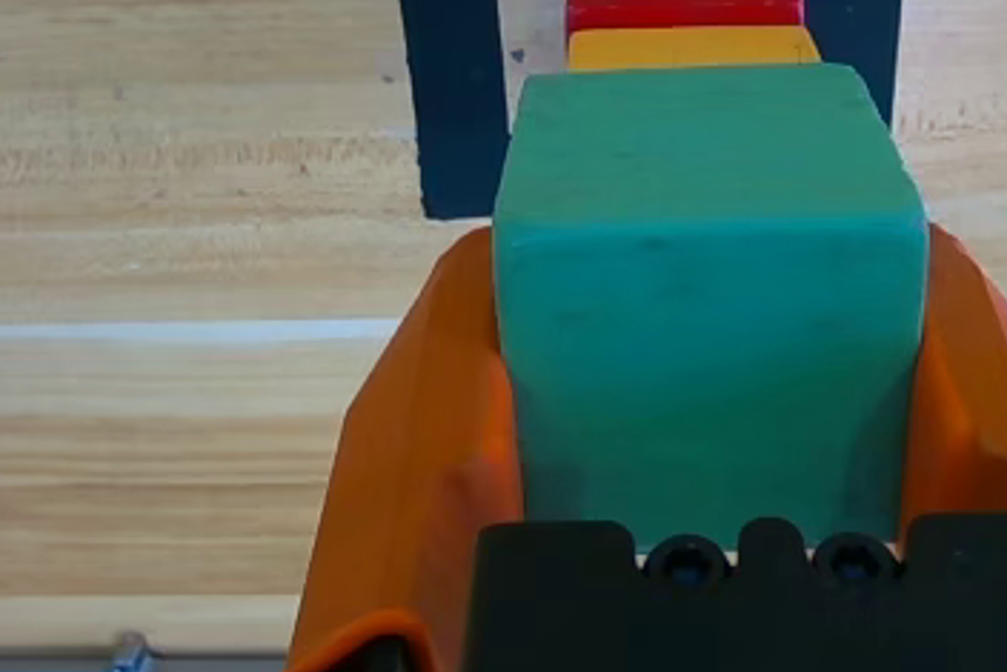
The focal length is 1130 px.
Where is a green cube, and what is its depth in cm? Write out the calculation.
Location: (713, 238)
Endpoints: (500, 312), (923, 297)
Size in pixels = sqrt((923 - 500)^2 + (312 - 297)^2) = 423 px
Actual size ≈ 3.9 cm
Distance = focal length * actual size / size in pixels = 1130 * 3.9 / 423 = 10.4 cm
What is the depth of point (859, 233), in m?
0.101
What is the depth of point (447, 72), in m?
0.236
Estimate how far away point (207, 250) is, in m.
0.258
